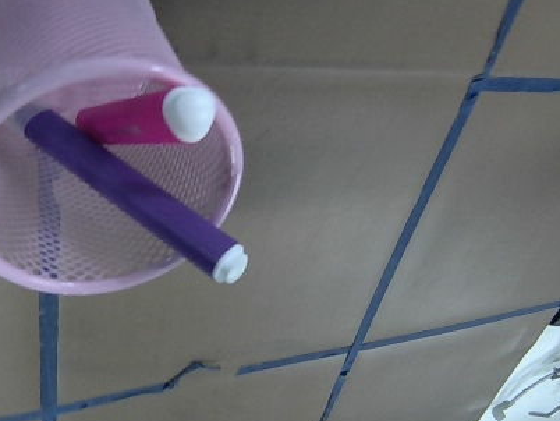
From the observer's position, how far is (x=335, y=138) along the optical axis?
1.188 feet

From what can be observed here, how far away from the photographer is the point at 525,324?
0.621m

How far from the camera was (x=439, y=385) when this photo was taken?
0.638m

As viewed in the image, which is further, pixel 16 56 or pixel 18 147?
pixel 18 147

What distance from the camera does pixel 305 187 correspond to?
1.240 feet

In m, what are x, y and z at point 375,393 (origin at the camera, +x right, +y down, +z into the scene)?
(0.088, 0.169, 0.594)

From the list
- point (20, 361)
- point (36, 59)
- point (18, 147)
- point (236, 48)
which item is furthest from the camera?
point (20, 361)

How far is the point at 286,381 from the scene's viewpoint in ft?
1.691

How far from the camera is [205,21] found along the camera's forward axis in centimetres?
28.4

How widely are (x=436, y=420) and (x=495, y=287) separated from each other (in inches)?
8.56

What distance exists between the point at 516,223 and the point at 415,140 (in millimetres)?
155

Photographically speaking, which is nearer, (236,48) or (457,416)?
(236,48)

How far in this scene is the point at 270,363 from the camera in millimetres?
490

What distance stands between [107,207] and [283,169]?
0.416ft

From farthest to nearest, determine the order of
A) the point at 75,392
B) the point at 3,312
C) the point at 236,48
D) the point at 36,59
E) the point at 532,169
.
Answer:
the point at 532,169 > the point at 75,392 > the point at 3,312 > the point at 236,48 > the point at 36,59

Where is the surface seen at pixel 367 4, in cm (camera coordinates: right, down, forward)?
(4.2, -9.9, 31.2)

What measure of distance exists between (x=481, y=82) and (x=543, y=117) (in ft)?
0.235

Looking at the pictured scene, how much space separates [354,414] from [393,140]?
32.6 centimetres

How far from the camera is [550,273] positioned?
0.573 m

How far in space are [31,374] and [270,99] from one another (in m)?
0.225

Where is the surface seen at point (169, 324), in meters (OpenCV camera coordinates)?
(-0.071, 0.073, 0.413)

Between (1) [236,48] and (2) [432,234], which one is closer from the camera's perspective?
(1) [236,48]

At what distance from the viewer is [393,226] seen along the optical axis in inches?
17.23
